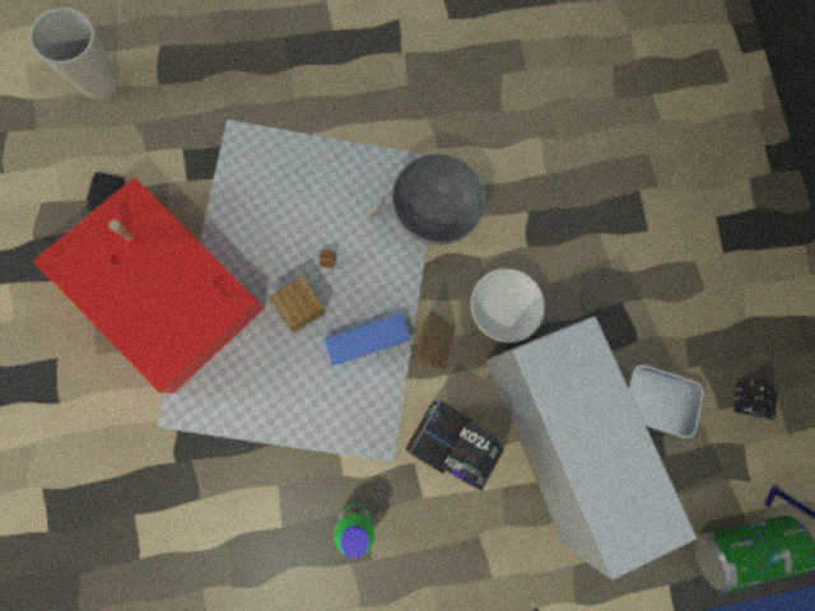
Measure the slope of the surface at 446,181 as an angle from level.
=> 44°
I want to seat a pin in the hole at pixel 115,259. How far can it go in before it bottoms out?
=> 0.2 inches
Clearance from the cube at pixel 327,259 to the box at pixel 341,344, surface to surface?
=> 3.5 inches
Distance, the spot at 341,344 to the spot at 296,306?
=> 3.0 inches
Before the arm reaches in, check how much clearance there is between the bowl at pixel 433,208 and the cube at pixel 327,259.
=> 3.6 inches
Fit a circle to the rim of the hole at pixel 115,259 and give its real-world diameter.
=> 0.5 inches
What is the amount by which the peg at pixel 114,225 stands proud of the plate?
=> 1.7 inches
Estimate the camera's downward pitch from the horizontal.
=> 79°
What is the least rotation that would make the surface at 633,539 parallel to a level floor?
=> 0°
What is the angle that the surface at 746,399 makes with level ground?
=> 90°
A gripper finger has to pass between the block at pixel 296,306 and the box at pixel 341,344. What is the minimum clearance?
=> 1.1 inches
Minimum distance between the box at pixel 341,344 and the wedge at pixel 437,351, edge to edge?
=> 0.5 inches
